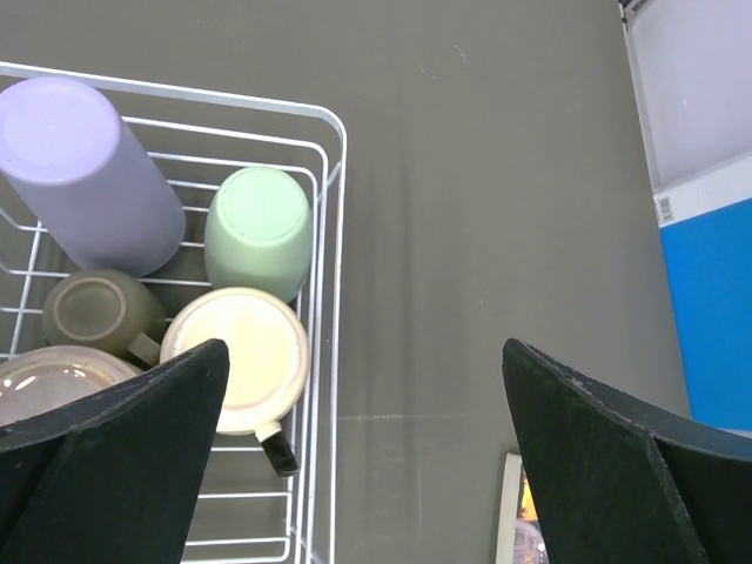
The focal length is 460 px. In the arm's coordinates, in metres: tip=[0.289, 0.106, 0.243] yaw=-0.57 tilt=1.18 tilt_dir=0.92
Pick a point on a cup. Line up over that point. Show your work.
Cup: pixel (260, 232)
Spot straight below the gripper: (314, 392)
Offset right in the image ≈ -0.043 m
Offset up in the image ≈ 0.088 m
Image right, in the arm's axes = (cos(yaw), sin(yaw)) = (cos(-0.57), sin(-0.57)) = (0.842, -0.540)
Image up, in the arm's axes = (-sin(yaw), cos(yaw)) = (0.540, 0.842)
Move = offset right × image right + offset up × image up = -0.043 × (0.842, -0.540) + 0.088 × (0.540, 0.842) = (0.011, 0.097) m
Target = tip + move = (0.289, 0.106) + (0.011, 0.097) = (0.300, 0.203) m
Length of the move = √(0.011² + 0.097²) = 0.098 m
Lined up before the move (within 0.02 m)? 0.098 ≥ 0.02, so no
